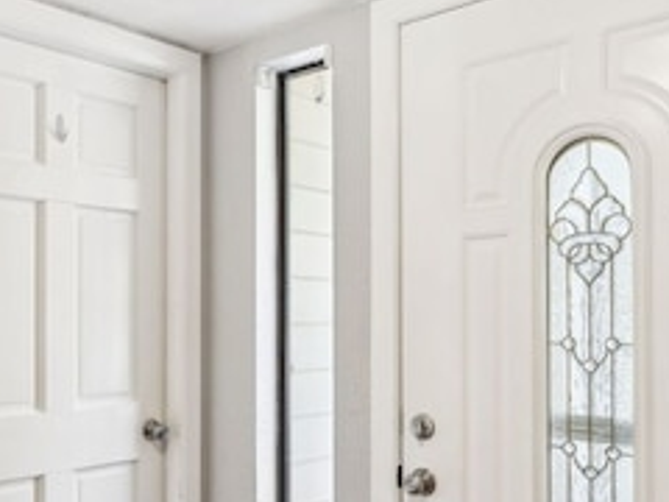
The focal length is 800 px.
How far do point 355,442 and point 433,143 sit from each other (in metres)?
0.79

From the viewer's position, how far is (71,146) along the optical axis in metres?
2.21

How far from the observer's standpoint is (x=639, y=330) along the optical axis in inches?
69.4

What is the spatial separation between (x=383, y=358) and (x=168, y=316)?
0.74m

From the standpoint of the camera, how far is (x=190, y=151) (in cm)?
247

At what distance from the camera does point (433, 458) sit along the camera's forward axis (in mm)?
1985

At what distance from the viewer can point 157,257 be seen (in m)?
2.44

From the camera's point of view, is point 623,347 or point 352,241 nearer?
point 623,347

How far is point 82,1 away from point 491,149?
113 cm

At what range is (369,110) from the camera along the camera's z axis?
7.16 ft

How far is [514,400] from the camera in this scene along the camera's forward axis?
1.88 meters

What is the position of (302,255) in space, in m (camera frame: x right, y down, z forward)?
(-0.12, 0.02, 2.56)

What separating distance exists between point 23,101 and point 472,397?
139cm

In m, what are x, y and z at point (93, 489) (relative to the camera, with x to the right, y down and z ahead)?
(-0.70, 0.69, 2.20)

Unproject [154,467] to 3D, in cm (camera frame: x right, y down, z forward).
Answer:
(-56, 67, 239)

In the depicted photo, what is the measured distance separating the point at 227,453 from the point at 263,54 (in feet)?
3.95

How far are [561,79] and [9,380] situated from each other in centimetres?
152

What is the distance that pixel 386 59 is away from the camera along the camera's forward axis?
7.03 feet

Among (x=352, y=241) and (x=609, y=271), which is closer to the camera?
(x=609, y=271)

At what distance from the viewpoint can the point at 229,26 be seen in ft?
7.76
